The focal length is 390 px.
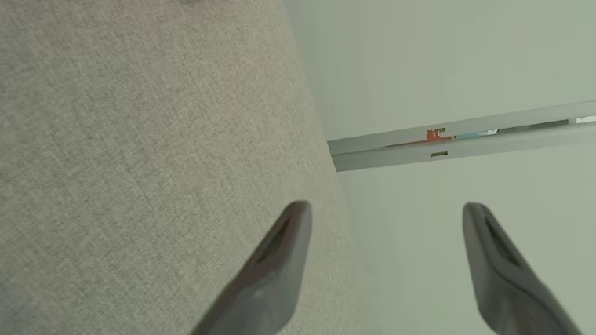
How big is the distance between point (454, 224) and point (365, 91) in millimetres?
349

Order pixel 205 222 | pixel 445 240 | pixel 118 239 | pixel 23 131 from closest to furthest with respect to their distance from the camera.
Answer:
pixel 23 131, pixel 118 239, pixel 205 222, pixel 445 240

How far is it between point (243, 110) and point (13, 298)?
17.5 cm

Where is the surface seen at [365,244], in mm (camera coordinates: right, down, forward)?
(159, 181, 882)

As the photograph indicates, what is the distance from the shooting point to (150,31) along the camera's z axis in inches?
8.59

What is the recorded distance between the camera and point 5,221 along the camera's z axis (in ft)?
0.48

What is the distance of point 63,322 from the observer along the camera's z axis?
15.7cm

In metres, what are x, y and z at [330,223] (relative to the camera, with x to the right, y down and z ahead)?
(0.035, 0.060, 0.408)

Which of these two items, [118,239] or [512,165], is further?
[512,165]

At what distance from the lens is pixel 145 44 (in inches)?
8.37

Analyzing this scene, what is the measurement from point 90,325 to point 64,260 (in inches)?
1.11

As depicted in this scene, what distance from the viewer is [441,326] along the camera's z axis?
3.044 feet

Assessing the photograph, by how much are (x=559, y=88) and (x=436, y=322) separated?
64.0 cm

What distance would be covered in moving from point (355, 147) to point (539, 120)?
361mm

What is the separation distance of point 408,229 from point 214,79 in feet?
2.22

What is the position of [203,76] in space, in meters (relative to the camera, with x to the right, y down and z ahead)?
(-0.056, -0.055, 0.251)

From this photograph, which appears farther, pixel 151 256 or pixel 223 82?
pixel 223 82

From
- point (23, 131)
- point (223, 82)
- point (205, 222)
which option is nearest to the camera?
point (23, 131)

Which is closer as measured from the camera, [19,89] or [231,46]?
[19,89]

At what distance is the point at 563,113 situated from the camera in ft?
2.07

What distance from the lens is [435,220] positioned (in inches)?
31.61

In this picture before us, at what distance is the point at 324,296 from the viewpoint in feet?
1.18

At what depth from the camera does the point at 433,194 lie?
0.78 m
